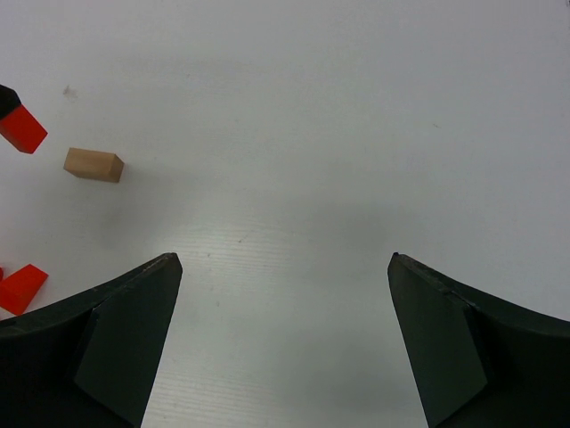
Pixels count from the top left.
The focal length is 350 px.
If this photo were flipped vertically, would the tan block at (85, 164) appear on the left or right side of the gripper? -> left
Assuming grippers parked at each side edge of the image and the closer one picks things up, will the right gripper pick up the tan block at (85, 164)? -> no
Which side of the frame, right or left, holds the red block at (20, 128)? -> left
Would rotating the camera to the right push the red block at (20, 128) further from the centre of view? -> yes
